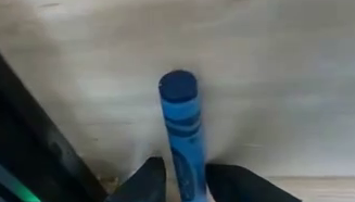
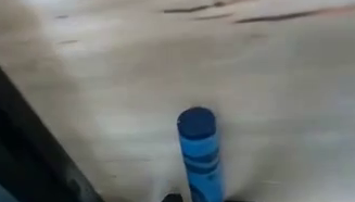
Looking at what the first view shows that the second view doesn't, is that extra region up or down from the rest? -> down
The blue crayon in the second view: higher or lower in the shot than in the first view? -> lower
